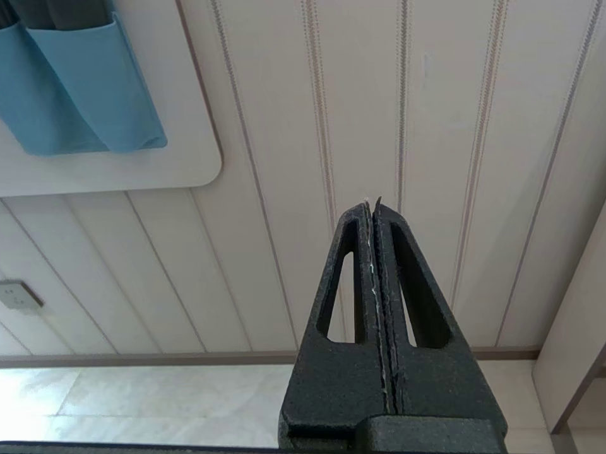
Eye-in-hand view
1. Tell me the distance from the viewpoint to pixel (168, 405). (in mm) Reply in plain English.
Its depth is about 1051 mm.
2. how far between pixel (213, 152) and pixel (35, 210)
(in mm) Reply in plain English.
My estimate is 400 mm.
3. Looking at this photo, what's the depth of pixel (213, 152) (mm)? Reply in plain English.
It's about 699 mm away.
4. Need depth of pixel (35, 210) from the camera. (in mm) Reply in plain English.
Roughly 829 mm from the viewpoint.
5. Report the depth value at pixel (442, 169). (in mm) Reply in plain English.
Depth: 703 mm.
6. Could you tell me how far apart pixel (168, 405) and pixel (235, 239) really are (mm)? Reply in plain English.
513 mm
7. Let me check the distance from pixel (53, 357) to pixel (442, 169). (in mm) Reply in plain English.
About 1147 mm.
